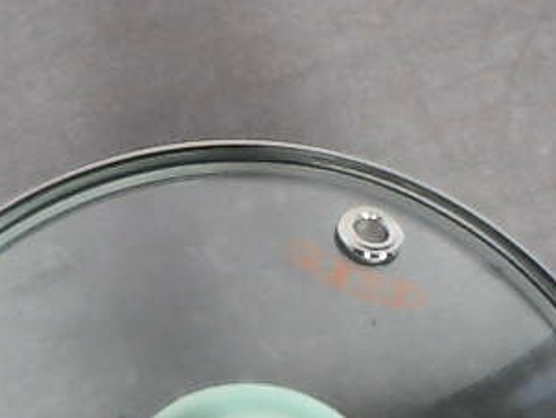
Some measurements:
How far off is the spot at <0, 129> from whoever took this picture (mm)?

450 mm

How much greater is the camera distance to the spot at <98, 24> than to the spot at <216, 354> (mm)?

302 mm

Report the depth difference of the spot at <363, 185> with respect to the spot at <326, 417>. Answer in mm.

56 mm

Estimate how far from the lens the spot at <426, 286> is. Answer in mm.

168 mm

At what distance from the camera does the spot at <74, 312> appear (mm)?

163 mm

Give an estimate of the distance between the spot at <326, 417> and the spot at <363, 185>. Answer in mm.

66 mm

